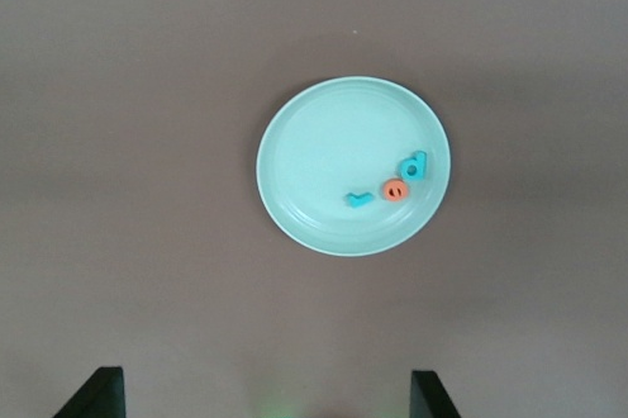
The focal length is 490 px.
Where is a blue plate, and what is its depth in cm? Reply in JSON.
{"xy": [339, 141], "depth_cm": 51.0}
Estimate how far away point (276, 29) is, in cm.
46.6
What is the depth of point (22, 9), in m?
0.46
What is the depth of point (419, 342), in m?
0.63
